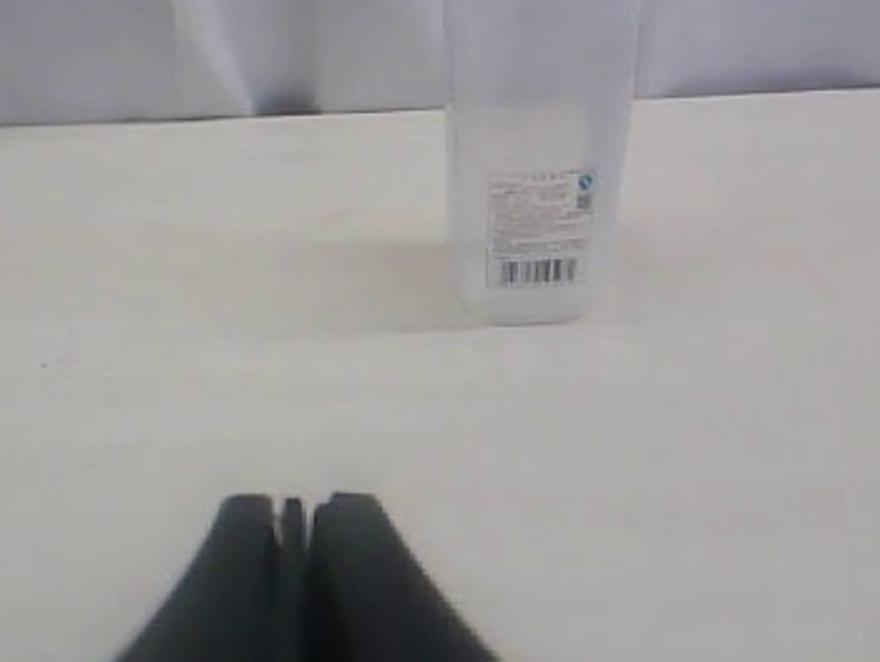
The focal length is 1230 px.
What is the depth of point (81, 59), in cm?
66.5
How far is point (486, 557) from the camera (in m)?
0.39
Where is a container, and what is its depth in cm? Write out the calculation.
Position in the image: (546, 76)
Opposite edges: (444, 68), (633, 99)
Apparent size = √((633 − 444)² + (99 − 68)²) = 192 px
Actual size ≈ 7.0 cm
Distance from the camera = focal length × actual size / apparent size = 1230 × 7.0 / 192 = 44.8 cm
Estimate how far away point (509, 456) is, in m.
0.43
